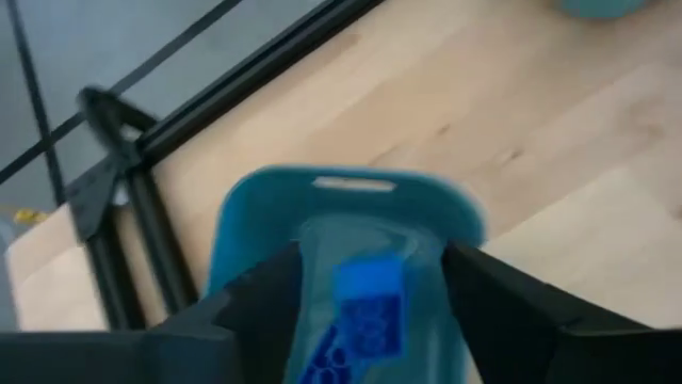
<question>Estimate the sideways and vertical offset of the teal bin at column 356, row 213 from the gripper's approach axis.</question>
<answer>Left: 0.002 metres / down: 0.041 metres</answer>
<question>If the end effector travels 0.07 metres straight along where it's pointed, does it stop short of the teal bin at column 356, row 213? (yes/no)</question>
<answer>Yes</answer>
